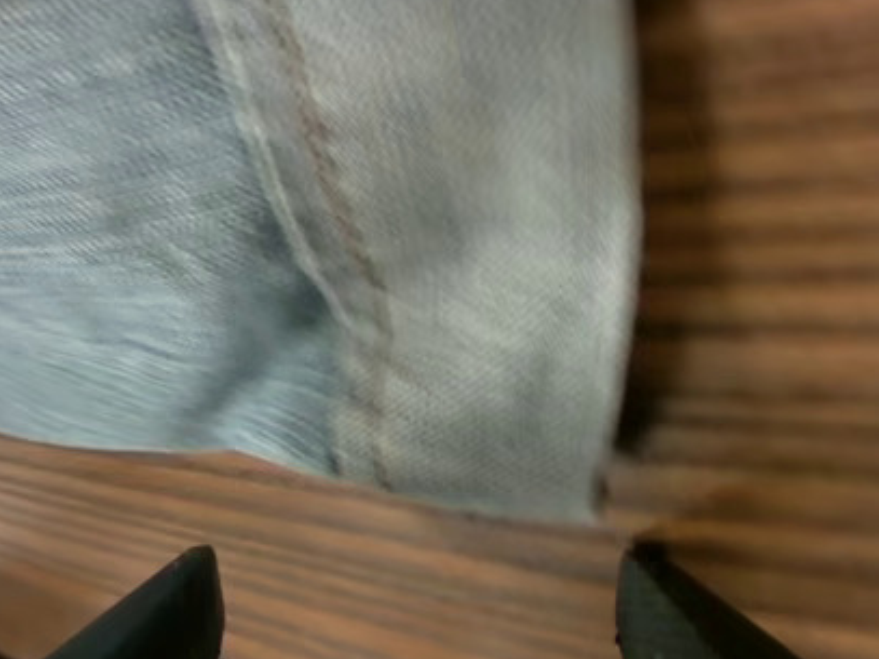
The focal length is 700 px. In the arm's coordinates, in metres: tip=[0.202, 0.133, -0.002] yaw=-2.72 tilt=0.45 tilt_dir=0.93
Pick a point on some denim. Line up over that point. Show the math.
Denim: pixel (195, 186)
Spot straight below the gripper: (469, 511)
Gap right in the image ~ -0.039 m
Gap up in the image ~ 0.045 m
Image right, in the arm's axes = (cos(yaw), sin(yaw)) = (cos(-2.72), sin(-2.72)) = (-0.912, -0.409)
Image up, in the arm's axes = (-sin(yaw), cos(yaw)) = (0.409, -0.912)
Move = gap right * image right + gap up * image up = -0.039 * (-0.912, -0.409) + 0.045 * (0.409, -0.912) = (0.054, -0.025) m
Goal = tip + move = (0.202, 0.133) + (0.054, -0.025) = (0.256, 0.108) m
Distance to move = sqrt(0.054**2 + (-0.025)**2) = 0.060 m
Lined up already (within 0.02 m)? 0.060 >= 0.02, so no
